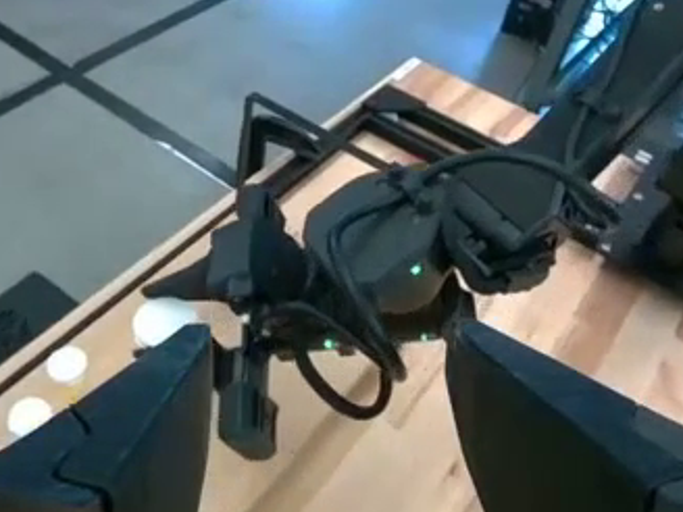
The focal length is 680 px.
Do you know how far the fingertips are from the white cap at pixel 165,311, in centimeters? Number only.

37.8

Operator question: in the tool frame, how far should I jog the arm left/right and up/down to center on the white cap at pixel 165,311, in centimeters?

8.3 to the left, 15.8 down

